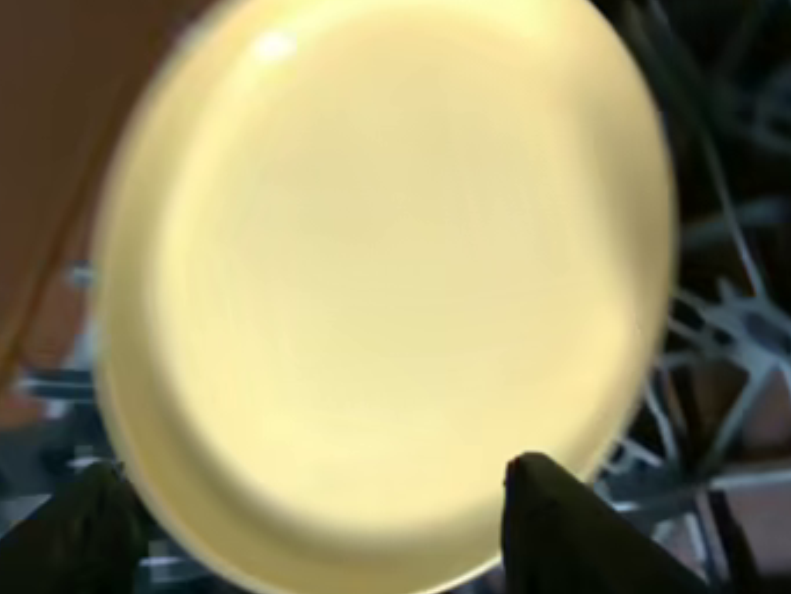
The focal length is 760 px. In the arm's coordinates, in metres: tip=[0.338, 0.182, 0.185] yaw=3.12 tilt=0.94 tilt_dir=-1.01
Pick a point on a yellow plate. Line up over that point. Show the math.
Yellow plate: pixel (386, 223)
Spot straight below the gripper: (643, 473)
Error right in the image ≈ -0.053 m
Error up in the image ≈ 0.076 m
Image right, in the arm's axes = (cos(yaw), sin(yaw)) = (cos(3.12), sin(3.12)) = (-1.000, 0.022)
Image up, in the arm's axes = (-sin(yaw), cos(yaw)) = (-0.022, -1.000)
Move = error right × image right + error up × image up = -0.053 × (-1.000, 0.022) + 0.076 × (-0.022, -1.000) = (0.051, -0.077) m
Target = tip + move = (0.338, 0.182) + (0.051, -0.077) = (0.389, 0.105) m
Distance to move = √(0.051² + (-0.077)²) = 0.092 m
Lined up before moving (within 0.02 m)? 0.092 ≥ 0.02, so no
